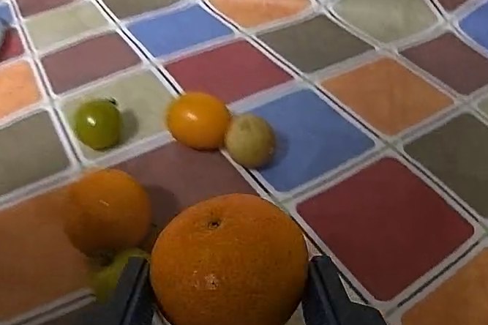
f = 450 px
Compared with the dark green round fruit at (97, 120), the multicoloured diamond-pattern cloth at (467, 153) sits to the right in the photo.
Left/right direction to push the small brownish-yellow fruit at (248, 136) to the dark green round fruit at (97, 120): left.
